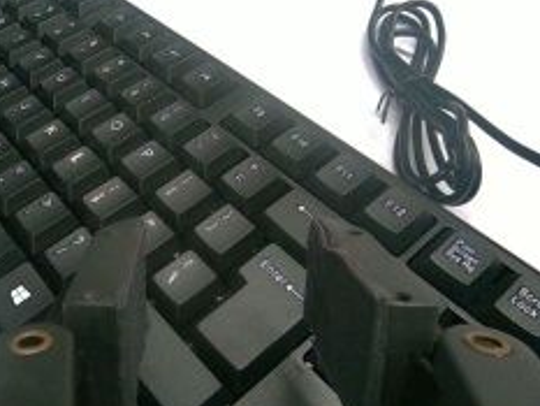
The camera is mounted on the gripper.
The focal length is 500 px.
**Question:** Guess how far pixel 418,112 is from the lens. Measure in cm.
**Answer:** Somewhere near 20.2cm.

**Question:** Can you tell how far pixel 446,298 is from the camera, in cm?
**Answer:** 14.0cm, roughly.

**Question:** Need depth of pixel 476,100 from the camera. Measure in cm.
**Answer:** It's about 22.5cm away.

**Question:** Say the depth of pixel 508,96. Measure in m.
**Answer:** I'd say 0.227m.

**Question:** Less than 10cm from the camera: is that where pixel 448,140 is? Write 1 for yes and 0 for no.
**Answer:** 0

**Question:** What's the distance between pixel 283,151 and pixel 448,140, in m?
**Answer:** That's roughly 0.055m.

